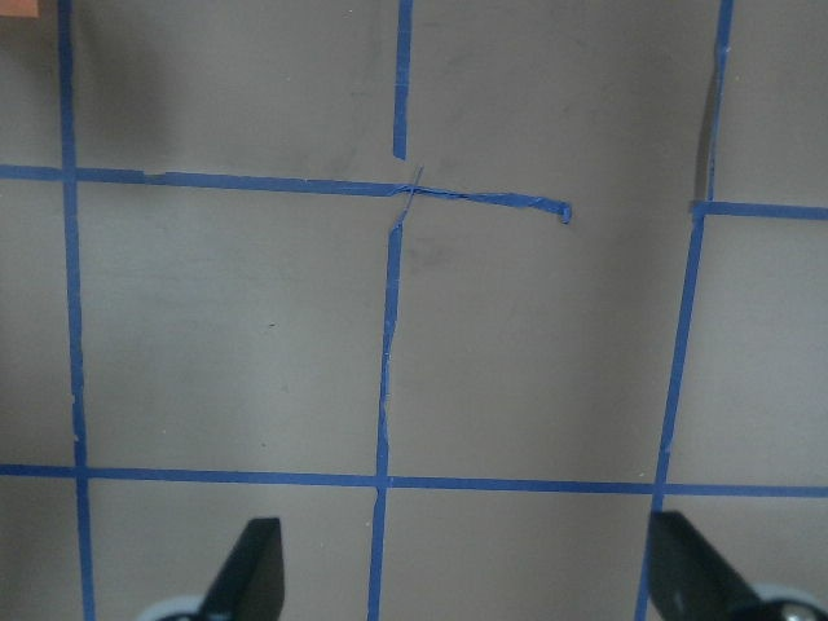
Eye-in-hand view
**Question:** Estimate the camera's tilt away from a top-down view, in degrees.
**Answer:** 11°

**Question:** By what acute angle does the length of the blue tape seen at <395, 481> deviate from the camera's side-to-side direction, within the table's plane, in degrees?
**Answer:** 3°

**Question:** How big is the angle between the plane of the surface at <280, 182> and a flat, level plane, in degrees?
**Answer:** 0°

